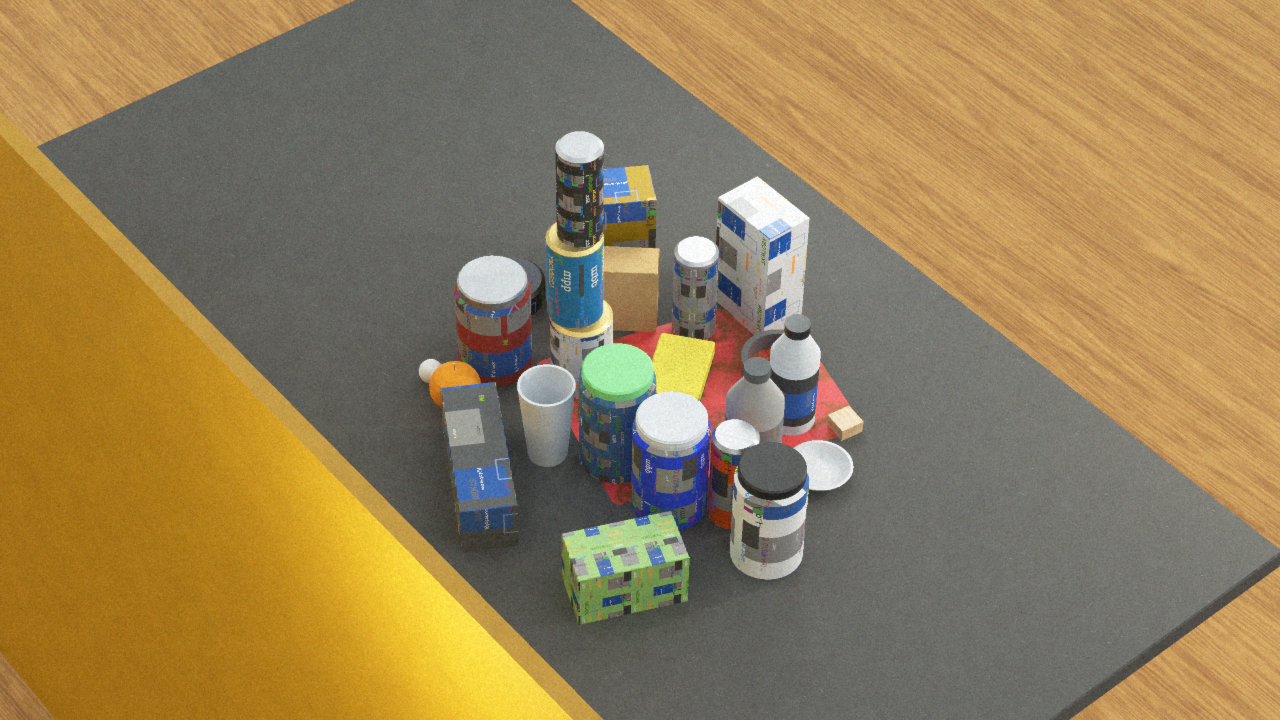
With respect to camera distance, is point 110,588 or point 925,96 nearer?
point 110,588

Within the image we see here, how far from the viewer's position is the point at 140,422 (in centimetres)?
271.3

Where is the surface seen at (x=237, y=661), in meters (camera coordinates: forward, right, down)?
(2.833, -0.451, 0.338)

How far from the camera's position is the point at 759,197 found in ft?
9.857

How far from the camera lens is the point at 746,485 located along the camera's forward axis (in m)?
2.718

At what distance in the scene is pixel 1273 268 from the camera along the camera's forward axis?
444.0cm

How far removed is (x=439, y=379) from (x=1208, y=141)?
7.205 ft

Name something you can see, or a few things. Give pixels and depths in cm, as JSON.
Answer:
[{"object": "ball", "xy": [428, 369], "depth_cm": 299.9}]

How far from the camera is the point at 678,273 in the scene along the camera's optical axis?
300.0cm

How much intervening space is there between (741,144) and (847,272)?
275 millimetres

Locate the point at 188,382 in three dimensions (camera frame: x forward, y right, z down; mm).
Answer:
(2523, -451, 22)

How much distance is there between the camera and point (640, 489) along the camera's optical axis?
9.272 ft

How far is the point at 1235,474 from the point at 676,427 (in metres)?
1.620

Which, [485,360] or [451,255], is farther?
[451,255]

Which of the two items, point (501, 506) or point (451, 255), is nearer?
point (501, 506)

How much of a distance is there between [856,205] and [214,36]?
1297 mm

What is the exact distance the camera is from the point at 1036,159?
182.61 inches

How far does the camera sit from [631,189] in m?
3.029
